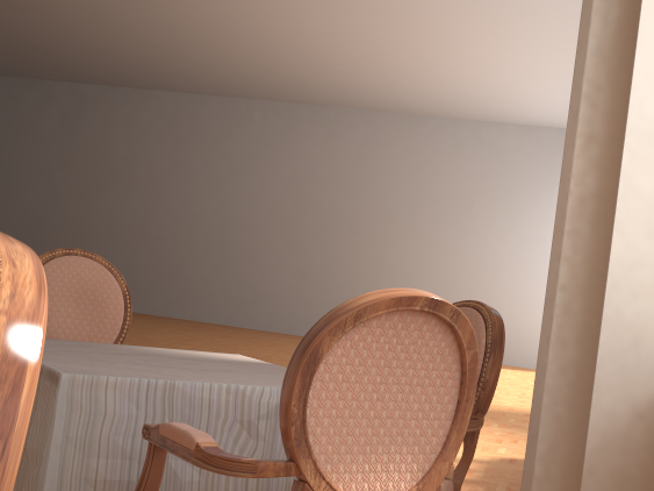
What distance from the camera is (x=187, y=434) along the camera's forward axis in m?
1.86

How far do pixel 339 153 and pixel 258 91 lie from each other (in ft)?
5.71

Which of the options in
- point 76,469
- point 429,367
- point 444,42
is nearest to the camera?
point 429,367

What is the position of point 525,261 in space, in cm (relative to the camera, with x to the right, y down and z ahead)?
(329, 26, 1695)

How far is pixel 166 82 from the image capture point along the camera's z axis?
1772 cm

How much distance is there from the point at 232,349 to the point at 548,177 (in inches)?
273

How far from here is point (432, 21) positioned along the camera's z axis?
37.9 feet

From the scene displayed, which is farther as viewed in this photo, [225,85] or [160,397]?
[225,85]

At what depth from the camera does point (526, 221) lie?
17.0 meters

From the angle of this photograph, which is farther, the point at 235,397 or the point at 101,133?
the point at 101,133

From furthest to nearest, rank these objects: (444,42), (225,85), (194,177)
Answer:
(194,177) > (225,85) > (444,42)

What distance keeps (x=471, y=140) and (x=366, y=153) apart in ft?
5.91

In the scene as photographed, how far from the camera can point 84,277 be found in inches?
132

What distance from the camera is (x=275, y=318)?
58.7ft

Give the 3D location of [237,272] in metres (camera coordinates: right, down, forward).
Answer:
(-1.56, 0.48, 18.10)

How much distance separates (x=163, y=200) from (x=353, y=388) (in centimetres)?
1706

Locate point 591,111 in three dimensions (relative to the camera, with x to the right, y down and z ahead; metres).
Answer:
(0.71, -0.36, 2.75)

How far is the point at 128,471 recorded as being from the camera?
2.11m

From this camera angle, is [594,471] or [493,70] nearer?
[594,471]

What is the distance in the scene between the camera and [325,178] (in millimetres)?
17854

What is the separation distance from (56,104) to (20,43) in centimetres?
309

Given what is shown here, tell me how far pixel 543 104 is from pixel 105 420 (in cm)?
1387

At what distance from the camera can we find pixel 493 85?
1444 centimetres
